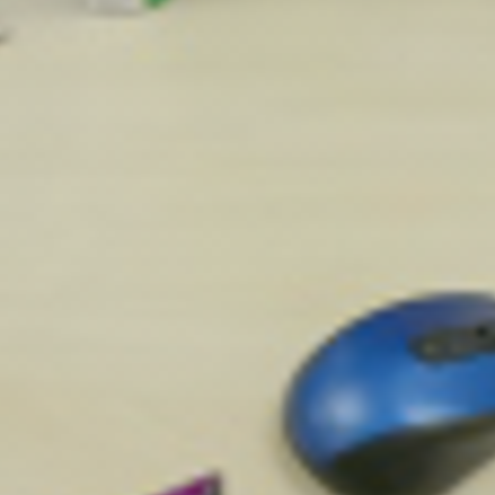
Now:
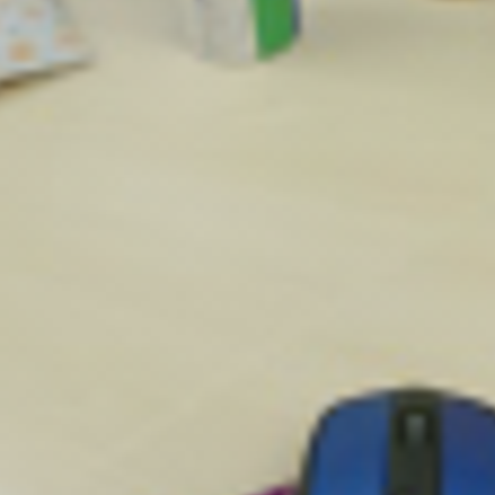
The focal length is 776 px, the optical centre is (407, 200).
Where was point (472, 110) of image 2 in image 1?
[323, 12]
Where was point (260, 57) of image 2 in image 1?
[148, 6]
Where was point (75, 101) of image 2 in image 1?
[1, 63]
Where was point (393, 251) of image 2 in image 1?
[278, 103]
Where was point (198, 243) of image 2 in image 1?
[126, 125]
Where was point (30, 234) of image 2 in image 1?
out of view
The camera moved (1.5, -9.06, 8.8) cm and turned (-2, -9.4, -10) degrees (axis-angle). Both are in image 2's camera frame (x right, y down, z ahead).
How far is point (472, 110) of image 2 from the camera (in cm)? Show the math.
Match in image 1: (323, 12)
Lens distortion: too large to triangulate
Depth by eye ≈ 38.0 cm
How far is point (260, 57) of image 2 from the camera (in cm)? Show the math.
Match in image 1: (148, 6)
Lens distortion: too large to triangulate
Depth by eye ≈ 41.3 cm
